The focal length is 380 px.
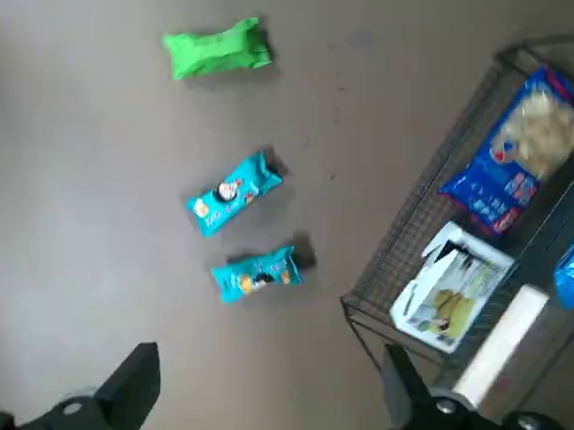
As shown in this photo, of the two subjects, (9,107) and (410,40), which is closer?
(410,40)

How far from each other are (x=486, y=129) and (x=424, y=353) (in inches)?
13.08

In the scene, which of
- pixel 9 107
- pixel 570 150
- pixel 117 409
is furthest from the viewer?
pixel 9 107

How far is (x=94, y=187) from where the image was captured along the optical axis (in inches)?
21.14

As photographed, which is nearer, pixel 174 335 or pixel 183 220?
pixel 183 220

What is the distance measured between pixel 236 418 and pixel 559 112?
2.079ft

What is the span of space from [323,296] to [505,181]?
28.8 cm

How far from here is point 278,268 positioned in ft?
1.667

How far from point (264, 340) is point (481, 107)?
452 mm

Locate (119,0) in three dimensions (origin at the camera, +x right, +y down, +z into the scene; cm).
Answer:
(-21.5, -27.6, 48.7)

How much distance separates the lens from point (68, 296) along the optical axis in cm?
57.1

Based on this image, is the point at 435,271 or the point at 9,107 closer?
the point at 435,271

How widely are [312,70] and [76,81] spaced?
315mm

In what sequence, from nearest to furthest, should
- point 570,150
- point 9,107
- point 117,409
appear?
1. point 117,409
2. point 570,150
3. point 9,107

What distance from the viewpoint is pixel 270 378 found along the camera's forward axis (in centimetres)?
58.8

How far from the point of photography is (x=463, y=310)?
500 millimetres

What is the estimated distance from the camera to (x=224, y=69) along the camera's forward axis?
50.1cm

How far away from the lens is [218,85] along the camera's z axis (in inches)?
19.92

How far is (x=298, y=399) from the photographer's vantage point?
59.4 centimetres

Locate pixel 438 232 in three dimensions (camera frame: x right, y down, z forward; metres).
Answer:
(0.214, 0.024, 0.528)

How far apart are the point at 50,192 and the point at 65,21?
229 mm

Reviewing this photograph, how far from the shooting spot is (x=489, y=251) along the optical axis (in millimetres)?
485

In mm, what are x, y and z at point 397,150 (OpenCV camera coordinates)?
(151, -89, 513)
